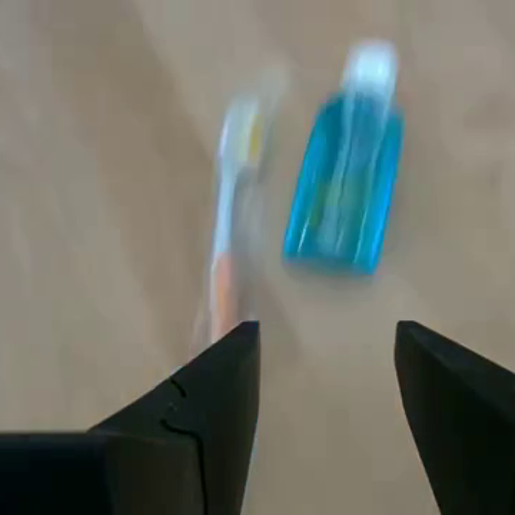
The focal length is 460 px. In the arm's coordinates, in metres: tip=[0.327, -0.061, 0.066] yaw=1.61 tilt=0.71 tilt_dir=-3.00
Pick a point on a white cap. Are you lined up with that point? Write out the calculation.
White cap: pixel (371, 69)
Spot straight below the gripper: (326, 370)
Offset right in the image ≈ 0.021 m
Offset up in the image ≈ 0.113 m
Image right, in the arm's axes = (cos(yaw), sin(yaw)) = (cos(1.61), sin(1.61)) = (-0.039, 0.999)
Image up, in the arm's axes = (-sin(yaw), cos(yaw)) = (-0.999, -0.039)
Move = offset right × image right + offset up × image up = 0.021 × (-0.039, 0.999) + 0.113 × (-0.999, -0.039) = (-0.114, 0.017) m
Goal = tip + move = (0.327, -0.061) + (-0.114, 0.017) = (0.213, -0.044) m
Length of the move = √((-0.114)² + 0.017²) = 0.115 m
Lined up (within 0.02 m)? 0.115 ≥ 0.02, so no
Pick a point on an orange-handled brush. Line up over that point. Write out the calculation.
Orange-handled brush: pixel (228, 215)
Spot straight below the gripper: (326, 370)
Offset right in the image ≈ -0.038 m
Offset up in the image ≈ 0.061 m
Image right, in the arm's axes = (cos(yaw), sin(yaw)) = (cos(1.61), sin(1.61)) = (-0.039, 0.999)
Image up, in the arm's axes = (-sin(yaw), cos(yaw)) = (-0.999, -0.039)
Move = offset right × image right + offset up × image up = -0.038 × (-0.039, 0.999) + 0.061 × (-0.999, -0.039) = (-0.059, -0.040) m
Goal = tip + move = (0.327, -0.061) + (-0.059, -0.040) = (0.268, -0.101) m
Length of the move = √((-0.059)² + (-0.040)²) = 0.071 m
Lined up to begin with (within 0.02 m)? 0.071 ≥ 0.02, so no
